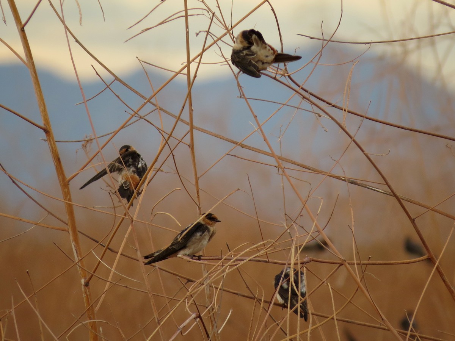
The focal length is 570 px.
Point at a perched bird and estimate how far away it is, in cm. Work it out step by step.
Position in the image: (188, 239)
Edges: (145, 264), (220, 220)
Size in pixels = √((220 - 145)² + (264 - 220)²) = 87 px
Real size ≈ 12.8 cm
Depth = focal length × real size / size in pixels = 570 × 12.8 / 87 = 83.9 cm
